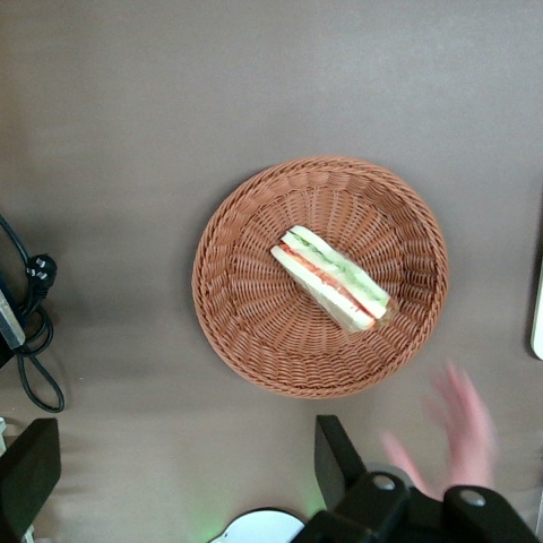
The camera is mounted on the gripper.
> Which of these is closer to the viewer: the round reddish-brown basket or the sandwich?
the sandwich
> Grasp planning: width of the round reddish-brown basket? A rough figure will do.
~289 mm
